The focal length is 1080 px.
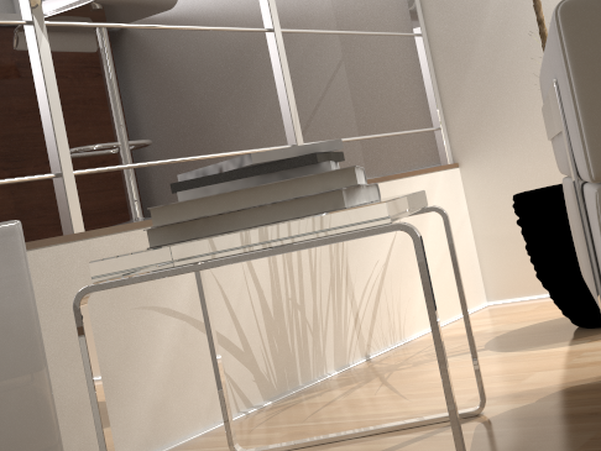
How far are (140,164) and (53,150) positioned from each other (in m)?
0.22

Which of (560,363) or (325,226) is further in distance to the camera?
(560,363)

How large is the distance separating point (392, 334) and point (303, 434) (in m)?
0.88

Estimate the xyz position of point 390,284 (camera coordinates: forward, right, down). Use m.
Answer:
(2.93, 0.24, 0.16)

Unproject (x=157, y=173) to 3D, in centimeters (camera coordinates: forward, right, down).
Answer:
(409, -53, -20)

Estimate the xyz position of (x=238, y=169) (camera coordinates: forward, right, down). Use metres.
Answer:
(1.51, -0.09, -0.08)

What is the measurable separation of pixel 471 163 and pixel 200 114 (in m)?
1.10

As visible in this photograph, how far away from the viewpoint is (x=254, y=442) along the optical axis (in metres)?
2.09

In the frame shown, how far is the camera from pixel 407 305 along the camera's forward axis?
298 centimetres

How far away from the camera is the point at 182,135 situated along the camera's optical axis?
13.1 ft

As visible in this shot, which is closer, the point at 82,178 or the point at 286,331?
the point at 286,331

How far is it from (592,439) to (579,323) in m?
0.97

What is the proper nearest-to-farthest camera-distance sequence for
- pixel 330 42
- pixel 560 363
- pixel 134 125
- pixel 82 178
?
pixel 560 363, pixel 330 42, pixel 82 178, pixel 134 125

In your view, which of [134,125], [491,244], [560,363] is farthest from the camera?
[134,125]

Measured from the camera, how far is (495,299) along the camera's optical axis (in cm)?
333

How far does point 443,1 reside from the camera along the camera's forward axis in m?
3.29

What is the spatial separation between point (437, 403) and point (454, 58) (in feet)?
4.97

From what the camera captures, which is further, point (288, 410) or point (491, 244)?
point (491, 244)

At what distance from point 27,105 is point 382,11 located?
1231 mm

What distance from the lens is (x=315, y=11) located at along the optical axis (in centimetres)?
358

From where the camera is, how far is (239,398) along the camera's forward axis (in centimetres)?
240

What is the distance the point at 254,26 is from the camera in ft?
12.3

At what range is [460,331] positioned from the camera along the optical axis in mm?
2919
